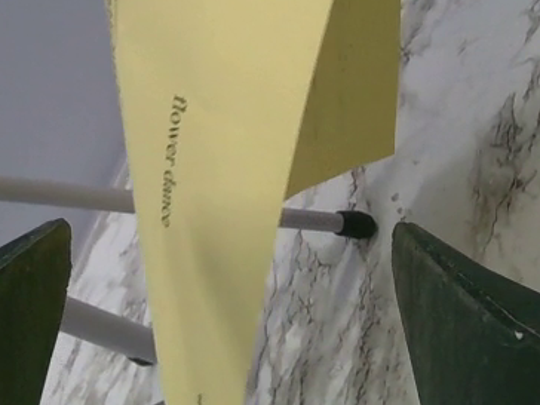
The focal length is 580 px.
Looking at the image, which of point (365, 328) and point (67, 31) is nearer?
point (365, 328)

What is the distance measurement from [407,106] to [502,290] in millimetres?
352

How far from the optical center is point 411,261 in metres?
0.13

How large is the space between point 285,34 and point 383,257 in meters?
0.28

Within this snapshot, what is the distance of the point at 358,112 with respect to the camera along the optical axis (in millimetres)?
316

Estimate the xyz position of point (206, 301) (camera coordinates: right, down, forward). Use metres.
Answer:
(-0.019, 0.029, 0.174)

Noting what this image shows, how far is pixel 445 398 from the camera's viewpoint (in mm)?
112

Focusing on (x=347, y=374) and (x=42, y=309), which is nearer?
(x=42, y=309)

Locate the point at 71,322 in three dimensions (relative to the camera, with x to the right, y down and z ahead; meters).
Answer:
(-0.111, 0.067, 0.329)

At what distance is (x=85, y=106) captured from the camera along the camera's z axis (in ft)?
2.42

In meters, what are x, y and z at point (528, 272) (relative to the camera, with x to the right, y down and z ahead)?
(0.138, 0.037, 0.316)

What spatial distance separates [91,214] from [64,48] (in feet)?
0.70

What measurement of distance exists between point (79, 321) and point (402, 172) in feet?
0.77

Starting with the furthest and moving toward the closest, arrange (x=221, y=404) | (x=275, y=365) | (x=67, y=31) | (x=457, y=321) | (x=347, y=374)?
(x=67, y=31) → (x=275, y=365) → (x=347, y=374) → (x=221, y=404) → (x=457, y=321)

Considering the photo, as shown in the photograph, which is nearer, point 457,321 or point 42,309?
point 457,321

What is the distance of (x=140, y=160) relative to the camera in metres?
0.19

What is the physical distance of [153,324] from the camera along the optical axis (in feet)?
0.68

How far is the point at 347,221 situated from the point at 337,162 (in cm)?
7.7

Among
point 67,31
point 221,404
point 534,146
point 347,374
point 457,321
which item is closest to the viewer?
point 457,321

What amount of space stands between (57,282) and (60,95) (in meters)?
0.63

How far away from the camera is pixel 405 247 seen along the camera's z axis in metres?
0.14

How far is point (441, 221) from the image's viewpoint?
36.9 centimetres

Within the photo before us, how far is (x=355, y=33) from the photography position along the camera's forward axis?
0.929 ft
